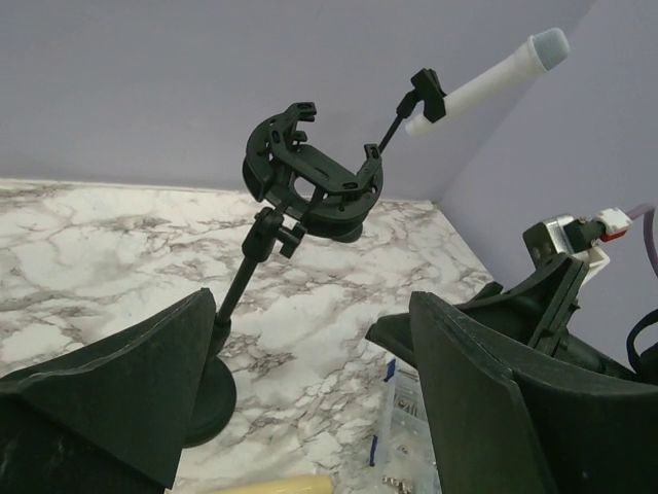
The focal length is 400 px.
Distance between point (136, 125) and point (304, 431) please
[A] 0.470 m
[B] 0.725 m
A
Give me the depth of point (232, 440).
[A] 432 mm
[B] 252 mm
A
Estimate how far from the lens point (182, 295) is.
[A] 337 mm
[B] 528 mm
B
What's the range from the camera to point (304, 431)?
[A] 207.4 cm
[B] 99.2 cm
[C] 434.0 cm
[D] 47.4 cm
D
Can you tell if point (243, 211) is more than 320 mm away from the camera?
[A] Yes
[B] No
A
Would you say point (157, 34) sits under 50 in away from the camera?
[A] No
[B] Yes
B
